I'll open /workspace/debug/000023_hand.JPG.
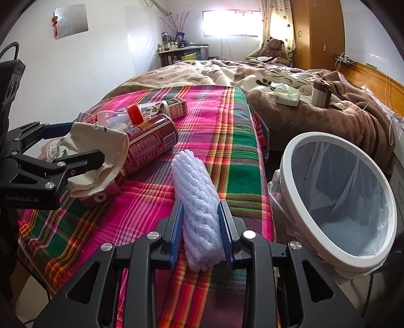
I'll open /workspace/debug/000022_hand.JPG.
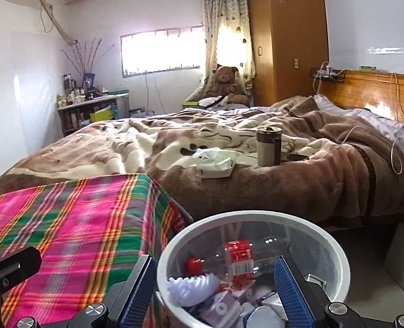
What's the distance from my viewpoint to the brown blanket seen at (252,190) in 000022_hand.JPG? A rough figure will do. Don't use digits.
sixty-six centimetres
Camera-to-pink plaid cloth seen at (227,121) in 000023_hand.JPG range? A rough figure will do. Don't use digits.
twenty-six centimetres
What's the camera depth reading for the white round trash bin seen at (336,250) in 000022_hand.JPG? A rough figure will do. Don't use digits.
twenty-seven centimetres
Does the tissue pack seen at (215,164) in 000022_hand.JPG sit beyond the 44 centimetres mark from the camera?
yes
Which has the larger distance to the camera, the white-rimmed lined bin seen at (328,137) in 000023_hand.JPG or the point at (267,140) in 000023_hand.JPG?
the point at (267,140) in 000023_hand.JPG
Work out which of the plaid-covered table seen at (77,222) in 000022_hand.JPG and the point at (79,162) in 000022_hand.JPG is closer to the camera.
the plaid-covered table seen at (77,222) in 000022_hand.JPG
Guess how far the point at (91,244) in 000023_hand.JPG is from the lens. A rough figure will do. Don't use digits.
eleven centimetres
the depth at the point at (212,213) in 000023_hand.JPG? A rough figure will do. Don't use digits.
ten centimetres
